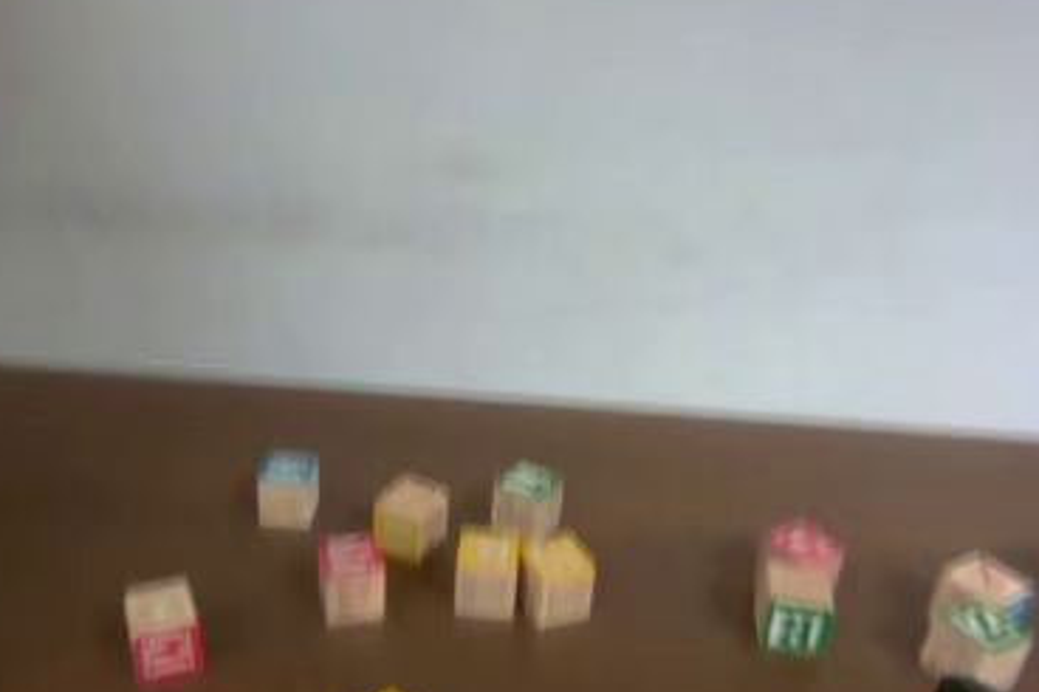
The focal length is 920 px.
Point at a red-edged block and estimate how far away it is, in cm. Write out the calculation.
Position in the image: (162, 605)
Edge pixels: (154, 584), (172, 675)
Apparent size = sqrt((172 - 154)**2 + (675 - 584)**2) = 93 px
True size ~ 4.3 cm
Distance from the camera = focal length * true size / apparent size = 920 * 4.3 / 93 = 42.5 cm
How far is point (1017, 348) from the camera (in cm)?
61.9
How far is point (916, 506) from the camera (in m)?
0.569
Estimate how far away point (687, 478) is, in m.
0.593
